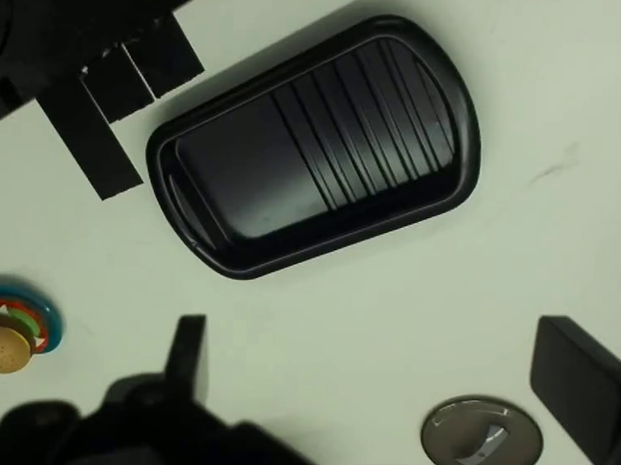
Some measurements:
**Question:** Locate the ribbed pan and estimate the distance from the camera (cm).
**Answer:** 312,149, 48 cm

